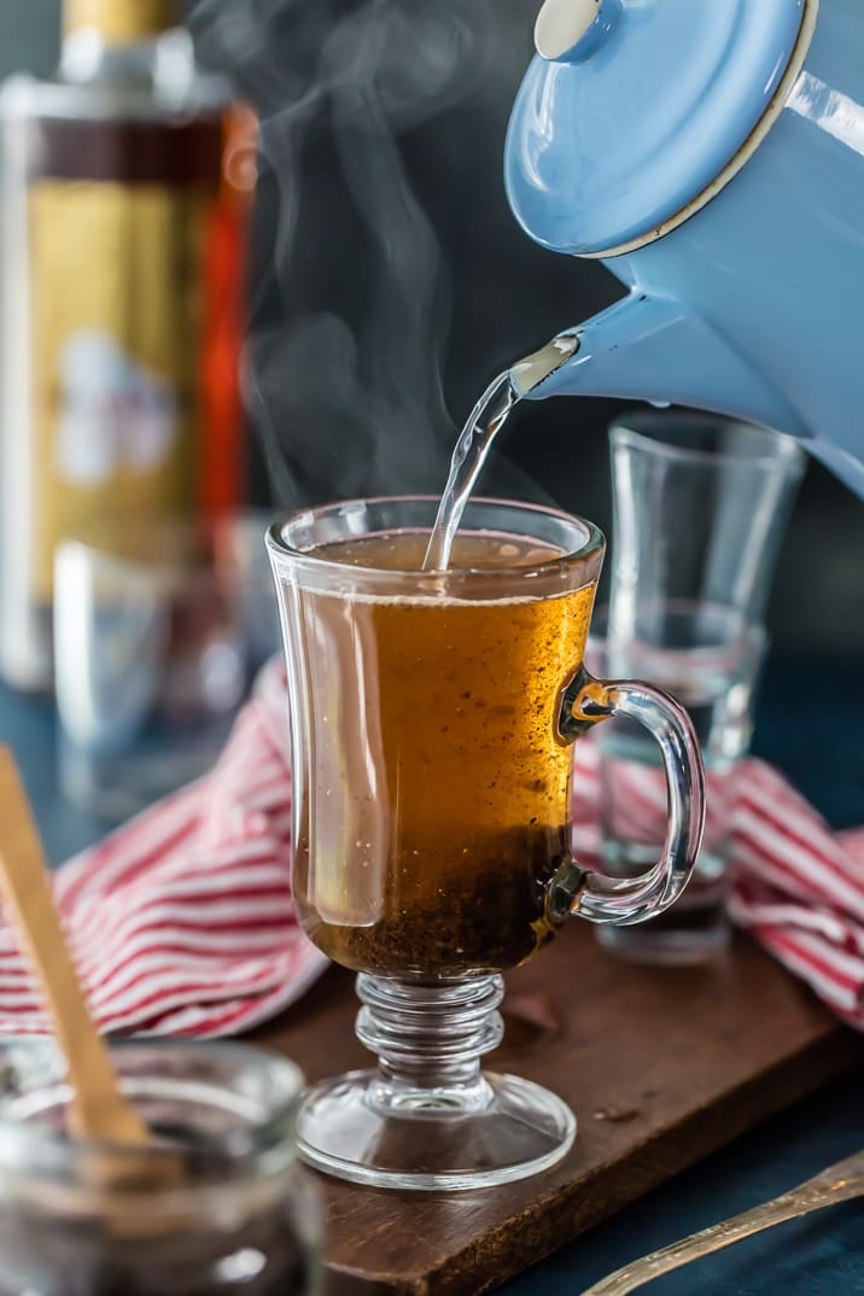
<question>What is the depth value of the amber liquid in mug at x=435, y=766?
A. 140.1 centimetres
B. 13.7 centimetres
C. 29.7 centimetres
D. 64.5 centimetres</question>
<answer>D. 64.5 centimetres</answer>
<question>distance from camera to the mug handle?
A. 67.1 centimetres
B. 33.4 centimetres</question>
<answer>A. 67.1 centimetres</answer>
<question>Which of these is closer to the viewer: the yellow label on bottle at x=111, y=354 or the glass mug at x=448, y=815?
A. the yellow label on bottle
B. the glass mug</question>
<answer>B. the glass mug</answer>
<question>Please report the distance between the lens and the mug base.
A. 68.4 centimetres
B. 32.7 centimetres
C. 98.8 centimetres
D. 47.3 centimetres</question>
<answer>A. 68.4 centimetres</answer>
